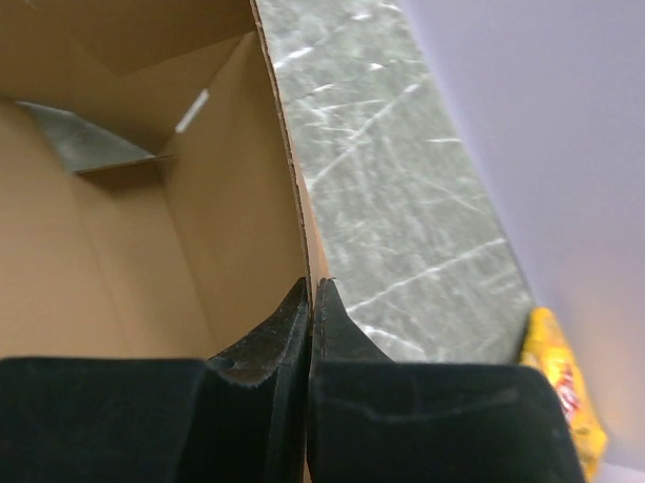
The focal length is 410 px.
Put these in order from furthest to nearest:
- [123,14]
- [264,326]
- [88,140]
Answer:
[88,140] → [123,14] → [264,326]

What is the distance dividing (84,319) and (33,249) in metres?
0.055

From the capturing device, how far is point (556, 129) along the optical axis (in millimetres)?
465

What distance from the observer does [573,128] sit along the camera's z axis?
45.1 cm

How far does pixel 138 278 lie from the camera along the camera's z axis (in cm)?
30.0

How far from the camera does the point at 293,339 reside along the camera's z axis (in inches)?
3.52

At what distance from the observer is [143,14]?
167mm

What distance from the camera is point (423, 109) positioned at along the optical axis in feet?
1.654

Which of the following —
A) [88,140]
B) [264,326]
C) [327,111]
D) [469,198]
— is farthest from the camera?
[469,198]

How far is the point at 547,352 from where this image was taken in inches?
20.36

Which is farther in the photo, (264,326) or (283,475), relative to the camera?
(264,326)

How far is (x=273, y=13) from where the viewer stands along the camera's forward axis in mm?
399

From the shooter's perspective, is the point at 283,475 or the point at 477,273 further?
the point at 477,273

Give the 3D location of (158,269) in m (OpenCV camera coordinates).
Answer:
(-0.122, 0.021, 0.309)

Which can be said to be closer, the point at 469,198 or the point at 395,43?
the point at 395,43

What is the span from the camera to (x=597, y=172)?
1.492ft

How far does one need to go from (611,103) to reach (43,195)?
1.688 ft

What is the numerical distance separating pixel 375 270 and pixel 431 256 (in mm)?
86

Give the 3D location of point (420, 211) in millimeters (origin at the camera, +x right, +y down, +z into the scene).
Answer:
(113, -35, 474)

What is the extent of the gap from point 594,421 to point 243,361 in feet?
2.152

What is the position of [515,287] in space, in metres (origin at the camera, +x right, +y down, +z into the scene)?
(0.263, 0.062, 0.559)

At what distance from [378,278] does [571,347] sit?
359mm

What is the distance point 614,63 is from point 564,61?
0.046 meters
